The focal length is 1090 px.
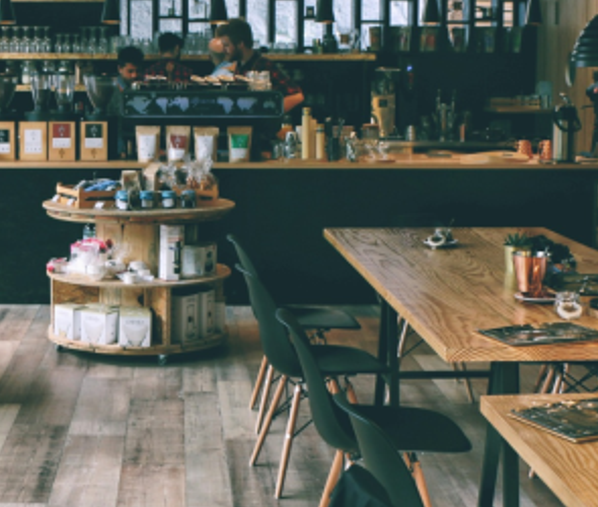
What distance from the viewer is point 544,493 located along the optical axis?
161 inches

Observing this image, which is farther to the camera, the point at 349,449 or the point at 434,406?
the point at 434,406

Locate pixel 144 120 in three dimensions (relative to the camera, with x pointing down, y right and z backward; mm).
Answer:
(-853, -989, -6927)

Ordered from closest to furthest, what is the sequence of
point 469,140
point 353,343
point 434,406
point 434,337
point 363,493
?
point 363,493 < point 434,337 < point 434,406 < point 353,343 < point 469,140

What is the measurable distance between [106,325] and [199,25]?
5.02 m

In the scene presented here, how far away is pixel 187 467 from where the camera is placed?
4205mm

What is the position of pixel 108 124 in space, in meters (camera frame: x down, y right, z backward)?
(-0.82, -1.22, -6.88)

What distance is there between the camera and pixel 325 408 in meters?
3.11

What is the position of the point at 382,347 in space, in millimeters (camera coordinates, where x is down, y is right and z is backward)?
(393, 345, -4677)

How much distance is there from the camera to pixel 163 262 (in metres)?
5.71

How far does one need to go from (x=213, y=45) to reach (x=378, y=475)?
5455mm

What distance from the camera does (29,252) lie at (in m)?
6.94

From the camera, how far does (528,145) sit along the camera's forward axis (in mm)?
7569

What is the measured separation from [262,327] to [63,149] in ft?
11.0

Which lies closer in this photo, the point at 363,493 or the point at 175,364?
the point at 363,493

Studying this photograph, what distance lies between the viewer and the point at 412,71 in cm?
1004

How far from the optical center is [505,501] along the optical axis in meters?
3.01

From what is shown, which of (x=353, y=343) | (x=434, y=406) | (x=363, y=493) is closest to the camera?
(x=363, y=493)

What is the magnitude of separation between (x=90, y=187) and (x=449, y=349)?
3354 mm

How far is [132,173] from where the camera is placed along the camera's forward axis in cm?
583

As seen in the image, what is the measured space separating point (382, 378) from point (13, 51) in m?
6.15

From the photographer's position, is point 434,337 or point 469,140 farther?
point 469,140

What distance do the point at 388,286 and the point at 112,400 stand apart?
71.0 inches
